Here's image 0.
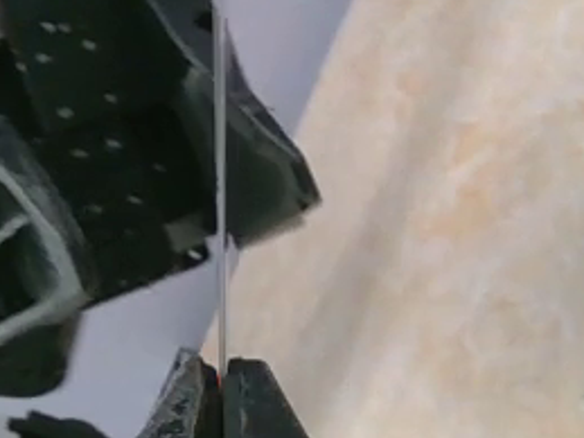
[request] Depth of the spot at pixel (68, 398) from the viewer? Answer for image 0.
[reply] About 886 mm
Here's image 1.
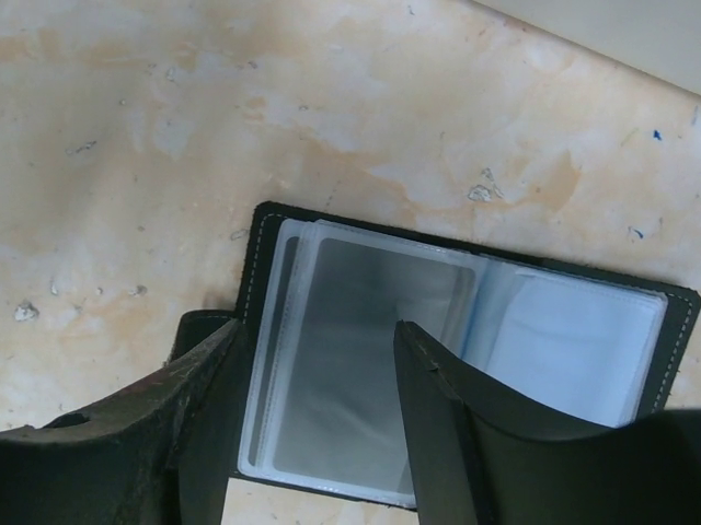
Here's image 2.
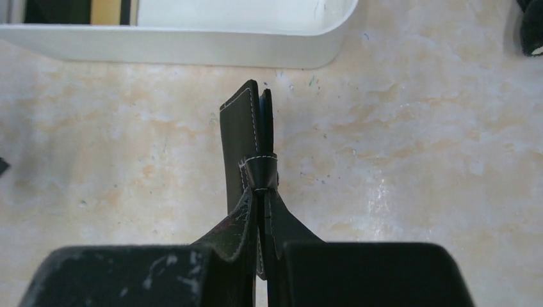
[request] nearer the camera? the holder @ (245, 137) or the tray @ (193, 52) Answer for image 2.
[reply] The holder
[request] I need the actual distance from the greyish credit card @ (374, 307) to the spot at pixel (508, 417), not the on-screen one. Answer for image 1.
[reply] About 90 mm
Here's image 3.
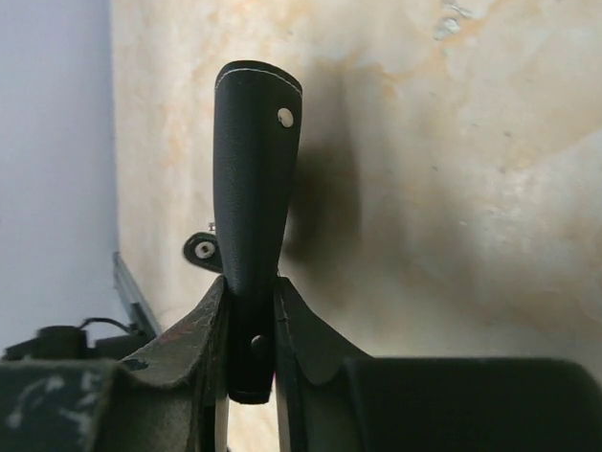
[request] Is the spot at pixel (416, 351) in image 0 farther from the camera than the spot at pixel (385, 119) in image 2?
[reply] Yes
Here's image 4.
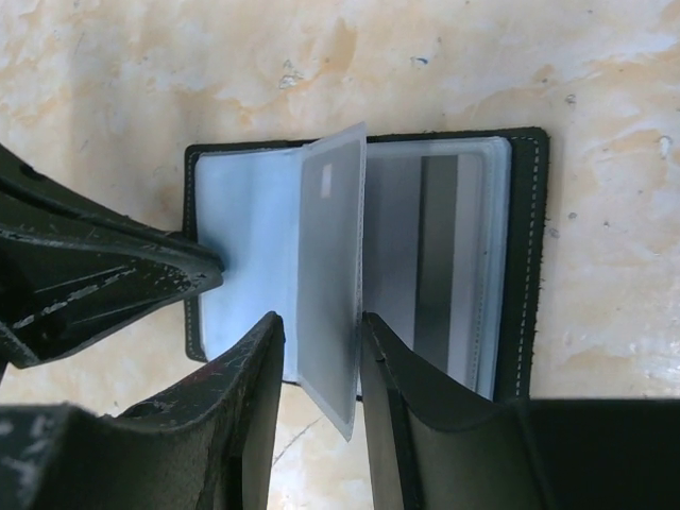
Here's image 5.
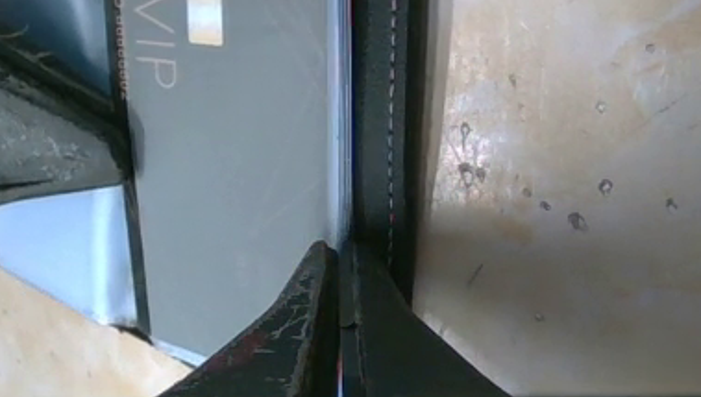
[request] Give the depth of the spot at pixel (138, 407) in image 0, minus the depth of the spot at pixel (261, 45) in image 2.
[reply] 690 mm
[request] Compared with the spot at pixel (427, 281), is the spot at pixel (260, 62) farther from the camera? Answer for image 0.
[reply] Yes
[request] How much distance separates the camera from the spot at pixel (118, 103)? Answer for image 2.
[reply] About 292 mm
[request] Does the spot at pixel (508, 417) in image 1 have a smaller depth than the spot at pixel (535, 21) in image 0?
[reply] Yes
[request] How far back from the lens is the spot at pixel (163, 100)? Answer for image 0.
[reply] About 277 mm
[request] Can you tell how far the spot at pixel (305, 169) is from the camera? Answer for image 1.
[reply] About 165 mm
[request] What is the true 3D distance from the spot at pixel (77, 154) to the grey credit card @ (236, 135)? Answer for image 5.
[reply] About 37 mm
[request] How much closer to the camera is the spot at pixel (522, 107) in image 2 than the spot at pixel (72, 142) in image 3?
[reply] 431 mm
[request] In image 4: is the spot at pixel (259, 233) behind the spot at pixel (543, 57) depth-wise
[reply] Yes
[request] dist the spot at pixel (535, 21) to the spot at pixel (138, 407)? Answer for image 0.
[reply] About 555 mm
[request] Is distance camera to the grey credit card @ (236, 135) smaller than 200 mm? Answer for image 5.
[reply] Yes
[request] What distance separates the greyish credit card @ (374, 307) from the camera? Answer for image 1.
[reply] About 163 mm
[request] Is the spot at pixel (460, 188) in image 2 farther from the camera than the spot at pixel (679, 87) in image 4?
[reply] Yes
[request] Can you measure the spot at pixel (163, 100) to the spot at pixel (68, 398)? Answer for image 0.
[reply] About 663 mm
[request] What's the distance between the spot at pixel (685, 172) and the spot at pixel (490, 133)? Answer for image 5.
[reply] About 32 mm
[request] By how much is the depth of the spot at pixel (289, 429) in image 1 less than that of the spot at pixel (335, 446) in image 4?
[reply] 29 mm
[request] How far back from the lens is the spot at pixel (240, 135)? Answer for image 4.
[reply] About 208 mm
